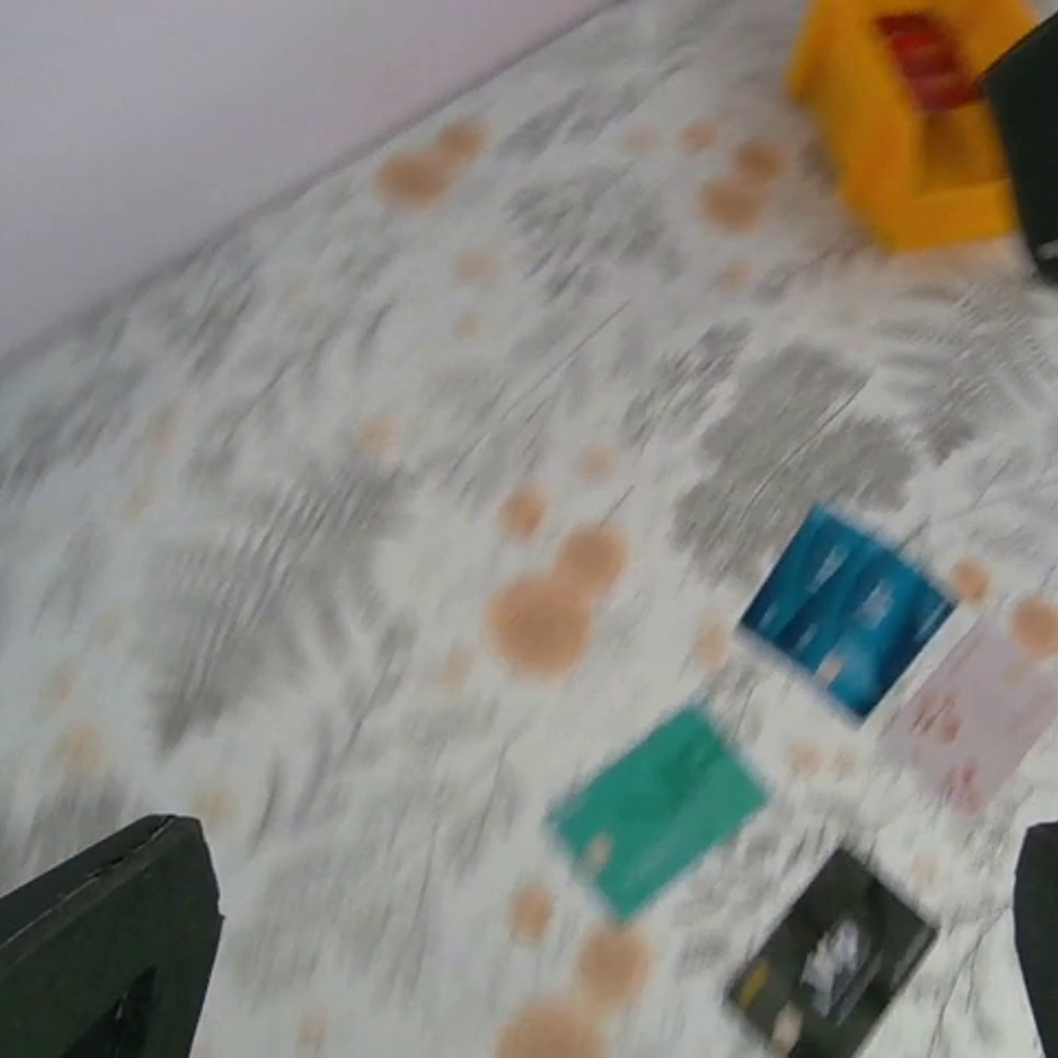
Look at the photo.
If this photo were flipped horizontally, which side of the teal-green card located at x=671, y=799 would the thin card located at x=847, y=946 appear on, right or left?
=> left
A point one quarter of the way from the teal-green card located at x=671, y=799 toward the blue card located at x=847, y=611 lies on which side of the teal-green card located at x=671, y=799, left or right?
=> right
If each object's y is its pixel distance from the top edge of the image, which is nearer zero, the thin card located at x=847, y=946 or the blue card located at x=847, y=611?
=> the blue card
